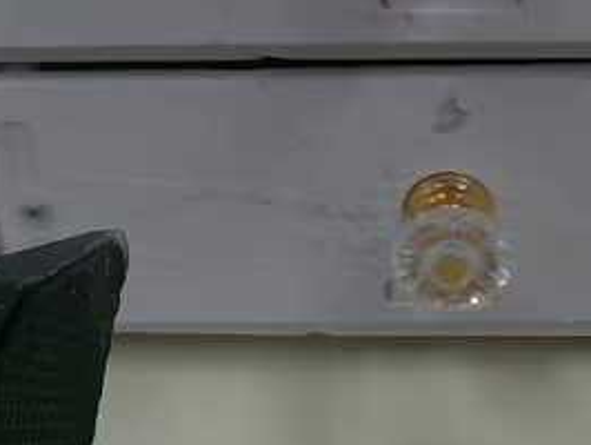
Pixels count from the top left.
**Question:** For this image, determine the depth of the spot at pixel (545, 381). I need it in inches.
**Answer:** 6.0

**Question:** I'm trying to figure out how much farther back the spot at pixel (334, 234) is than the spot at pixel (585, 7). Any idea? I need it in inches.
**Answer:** 1.1

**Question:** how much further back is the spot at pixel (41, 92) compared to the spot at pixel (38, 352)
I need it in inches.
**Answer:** 2.2

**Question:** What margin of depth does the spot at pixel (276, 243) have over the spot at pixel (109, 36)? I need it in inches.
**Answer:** 0.8

